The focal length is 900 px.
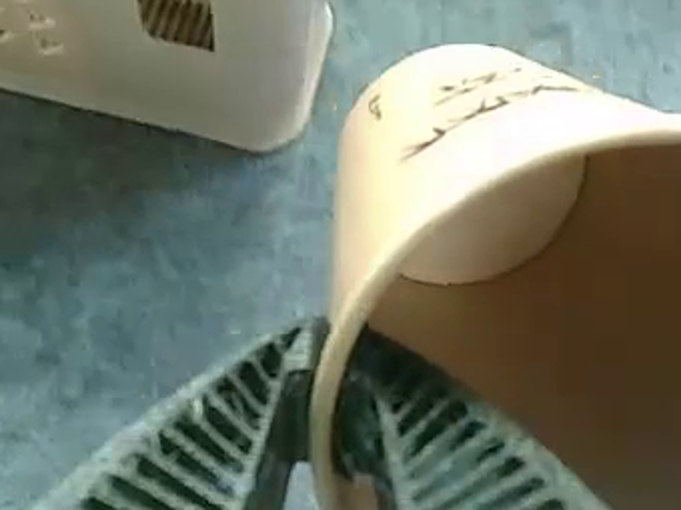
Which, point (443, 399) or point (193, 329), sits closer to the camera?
point (443, 399)

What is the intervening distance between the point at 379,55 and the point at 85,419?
0.17 meters

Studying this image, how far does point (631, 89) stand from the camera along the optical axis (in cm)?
34.6

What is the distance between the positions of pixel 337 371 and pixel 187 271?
199 millimetres

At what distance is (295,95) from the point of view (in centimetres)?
30.7

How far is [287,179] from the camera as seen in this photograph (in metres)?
0.32

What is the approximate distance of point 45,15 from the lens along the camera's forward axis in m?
0.27

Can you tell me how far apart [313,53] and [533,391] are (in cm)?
18.4

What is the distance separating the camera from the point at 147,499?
0.318 ft

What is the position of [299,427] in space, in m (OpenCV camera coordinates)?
(-0.005, 0.022, 0.120)

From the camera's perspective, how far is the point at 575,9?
356mm

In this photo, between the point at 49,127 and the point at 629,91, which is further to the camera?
the point at 629,91

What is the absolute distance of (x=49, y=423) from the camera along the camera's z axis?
28.9 cm

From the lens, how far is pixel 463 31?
0.35m

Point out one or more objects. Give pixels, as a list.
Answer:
- brown paper cup (609, 297)

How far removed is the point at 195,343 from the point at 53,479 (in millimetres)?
57

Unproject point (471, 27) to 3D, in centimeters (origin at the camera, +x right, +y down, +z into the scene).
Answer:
(5.2, -9.0, 34.9)
